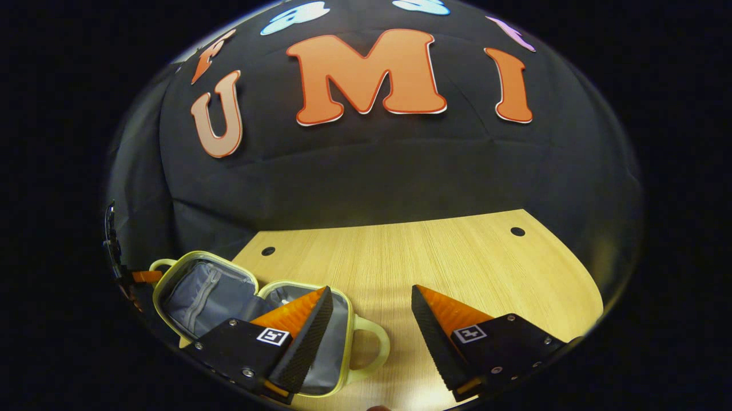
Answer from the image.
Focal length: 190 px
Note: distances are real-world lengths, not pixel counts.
dist pixel (361,82) to pixel (295,224)? Reply in plain English.

The 3D distance between pixel (361,82) and pixel (295,224) comes to 20.7 inches.

Looking at this photo, would you say pixel (398,228) is nearer to the camera than pixel (423,246)? Answer yes or no.

no

Tell me if pixel (515,209) is farther away than pixel (384,125). Answer yes or no.

yes

In this picture, how far from the camera is pixel (276,87)? Reply in plain English.

The camera sees pixel (276,87) at a depth of 12.6 inches.

whats closer to the camera pixel (361,82) or pixel (295,224)
Reply in plain English.

Out of pixel (361,82) and pixel (295,224), closest to the camera is pixel (361,82).

